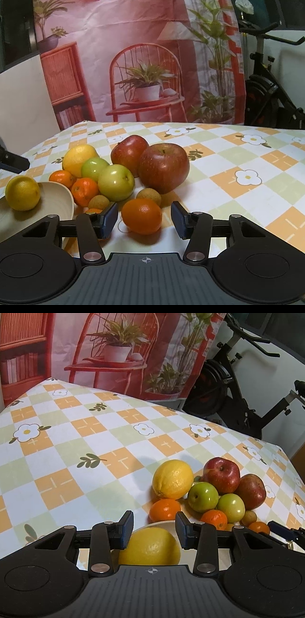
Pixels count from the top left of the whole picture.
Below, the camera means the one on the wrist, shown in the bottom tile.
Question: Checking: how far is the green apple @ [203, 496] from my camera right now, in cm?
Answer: That's 24.3 centimeters.

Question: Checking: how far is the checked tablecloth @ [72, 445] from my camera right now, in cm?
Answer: That's 28.3 centimeters.

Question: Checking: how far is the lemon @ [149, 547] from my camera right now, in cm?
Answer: That's 14.4 centimeters.

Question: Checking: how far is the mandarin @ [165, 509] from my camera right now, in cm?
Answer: That's 21.9 centimeters.

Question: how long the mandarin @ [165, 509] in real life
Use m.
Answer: Best guess, 0.041 meters.

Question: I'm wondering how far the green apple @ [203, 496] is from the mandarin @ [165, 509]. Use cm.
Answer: Roughly 6.1 centimeters.

